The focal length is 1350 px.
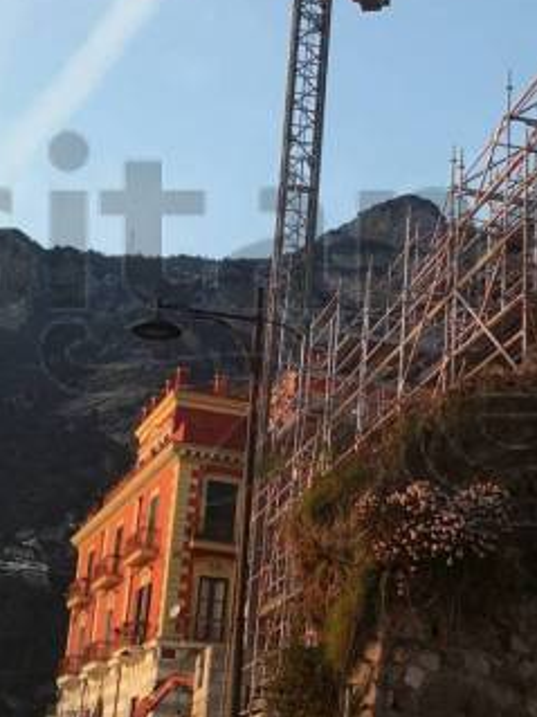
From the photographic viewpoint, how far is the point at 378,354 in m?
23.4

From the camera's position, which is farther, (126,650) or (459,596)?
(126,650)

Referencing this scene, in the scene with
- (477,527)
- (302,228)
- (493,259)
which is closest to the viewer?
(477,527)

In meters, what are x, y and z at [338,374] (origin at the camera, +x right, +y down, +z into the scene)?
(1.35, 0.30, 25.86)

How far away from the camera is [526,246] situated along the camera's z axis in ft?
55.0

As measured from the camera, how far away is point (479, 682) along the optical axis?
523 inches

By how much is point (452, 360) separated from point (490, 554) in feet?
16.4

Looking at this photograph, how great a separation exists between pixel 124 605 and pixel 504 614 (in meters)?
39.3

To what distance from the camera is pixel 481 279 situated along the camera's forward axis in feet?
62.0

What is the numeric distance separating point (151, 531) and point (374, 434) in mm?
29625

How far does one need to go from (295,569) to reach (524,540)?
5482 millimetres

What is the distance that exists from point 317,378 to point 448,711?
594 inches

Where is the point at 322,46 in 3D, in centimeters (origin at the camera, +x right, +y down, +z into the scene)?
(165, -952, 4081)

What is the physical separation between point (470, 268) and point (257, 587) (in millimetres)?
10014

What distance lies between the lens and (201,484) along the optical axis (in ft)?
150

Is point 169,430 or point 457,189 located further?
point 169,430

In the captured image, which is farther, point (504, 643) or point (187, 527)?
point (187, 527)

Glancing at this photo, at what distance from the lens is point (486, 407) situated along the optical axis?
587 inches

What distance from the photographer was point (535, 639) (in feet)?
44.5

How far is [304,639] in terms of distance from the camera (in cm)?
1584

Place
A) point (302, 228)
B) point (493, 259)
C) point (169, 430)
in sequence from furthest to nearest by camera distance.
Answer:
point (169, 430) → point (302, 228) → point (493, 259)

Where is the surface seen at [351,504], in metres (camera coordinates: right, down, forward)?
(0.94, 1.65, 15.24)

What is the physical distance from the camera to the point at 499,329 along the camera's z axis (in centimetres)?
1750
